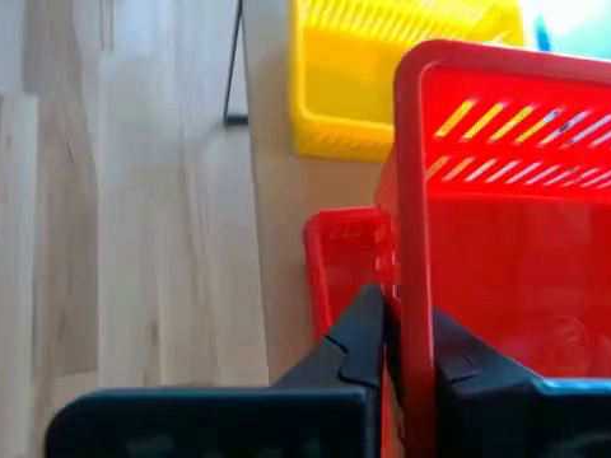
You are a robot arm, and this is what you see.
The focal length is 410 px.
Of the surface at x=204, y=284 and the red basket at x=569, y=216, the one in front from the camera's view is the red basket at x=569, y=216.
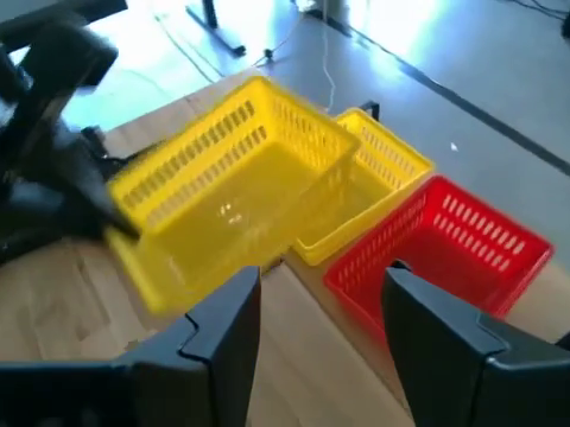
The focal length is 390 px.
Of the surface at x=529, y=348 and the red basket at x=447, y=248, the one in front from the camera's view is the surface at x=529, y=348.
